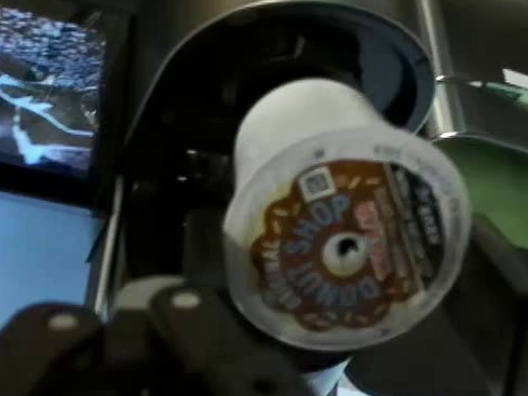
### 9.4 cm wide hole, the brown donut label located at [349, 243] pass or not
Yes or no?
yes

### Estimate the camera's range to the brown donut label located at [349, 243].
16.0 cm.

